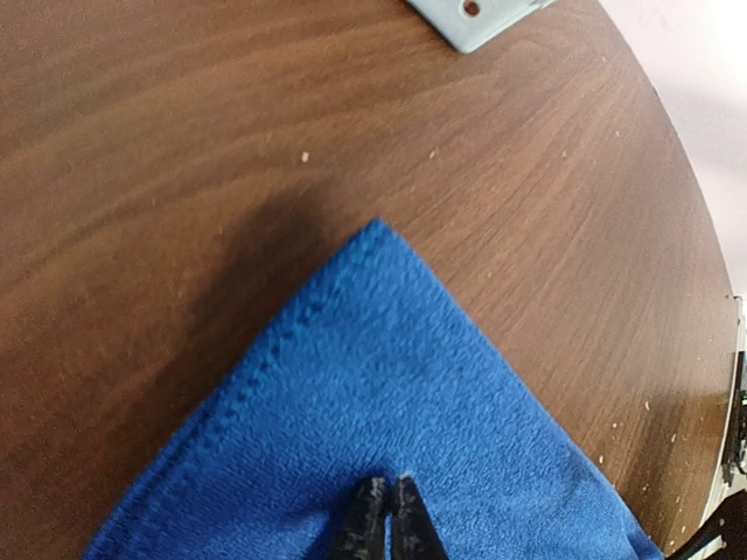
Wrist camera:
Given the white tag at (468, 23) and the blue cloth at (371, 378), the closer one to the gripper is the blue cloth.
